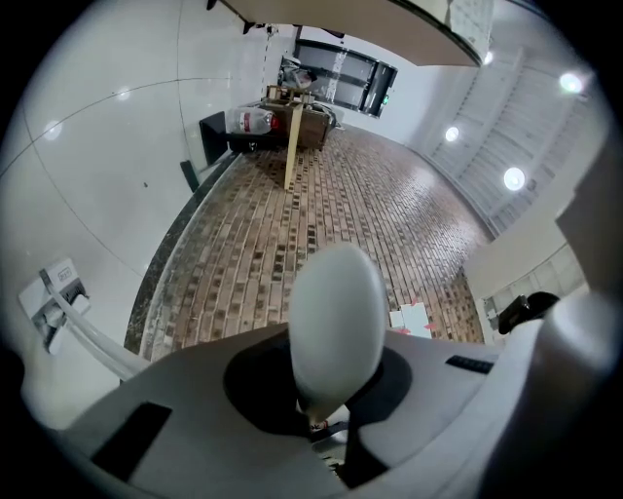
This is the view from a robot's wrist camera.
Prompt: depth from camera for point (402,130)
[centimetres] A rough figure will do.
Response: 404 centimetres.

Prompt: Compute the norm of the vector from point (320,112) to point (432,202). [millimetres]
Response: 2016 millimetres.

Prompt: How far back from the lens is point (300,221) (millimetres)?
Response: 992 millimetres.

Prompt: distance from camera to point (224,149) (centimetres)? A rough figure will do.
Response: 117 centimetres.

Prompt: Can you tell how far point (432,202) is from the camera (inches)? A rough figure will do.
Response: 72 inches.

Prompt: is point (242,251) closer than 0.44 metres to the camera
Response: No.

